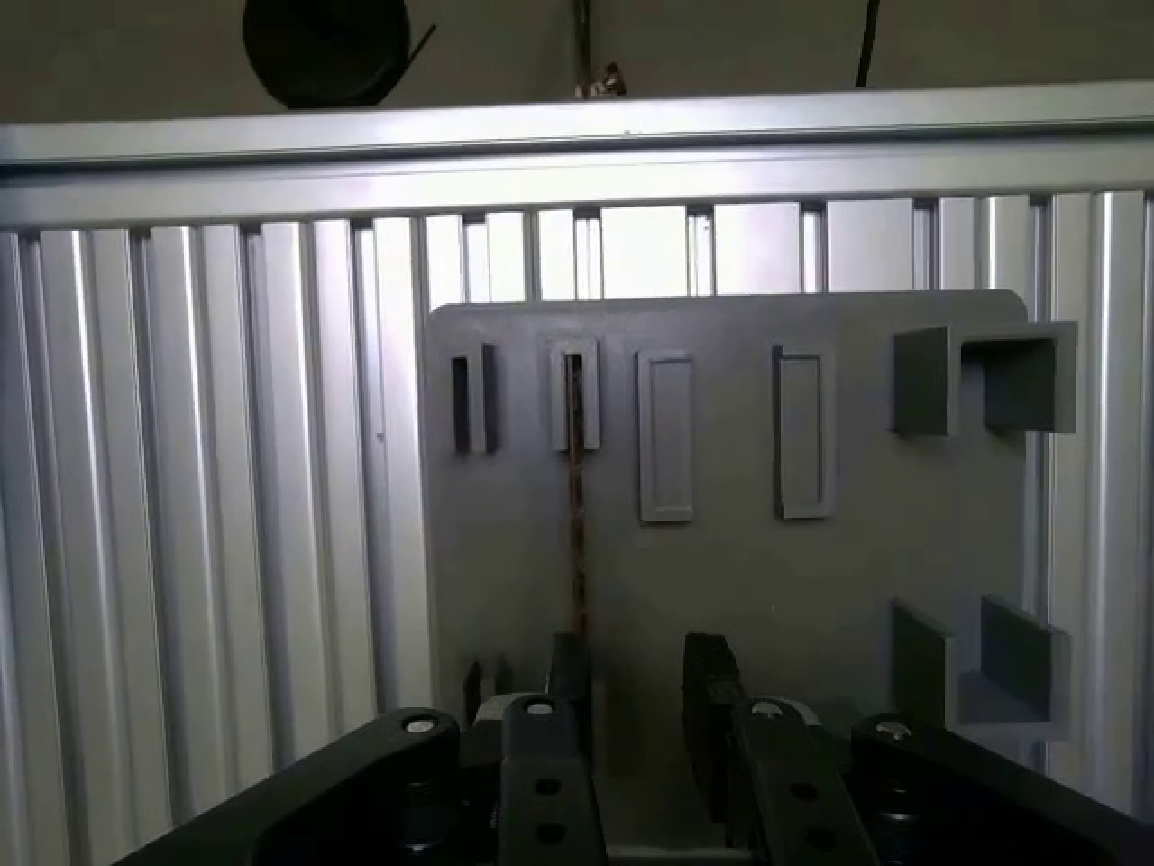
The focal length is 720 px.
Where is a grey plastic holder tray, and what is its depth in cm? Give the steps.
Position in the image: (806, 459)
Opposite edges: (434, 580), (1021, 560)
Span in pixels = √((1021 - 434)² + (580 - 560)²) = 587 px
Real span ≈ 20.4 cm
Depth = focal length · real span / span in pixels = 720 · 20.4 / 587 = 25.0 cm
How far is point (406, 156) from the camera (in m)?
0.249
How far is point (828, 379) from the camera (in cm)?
23.4
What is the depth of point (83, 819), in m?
0.265
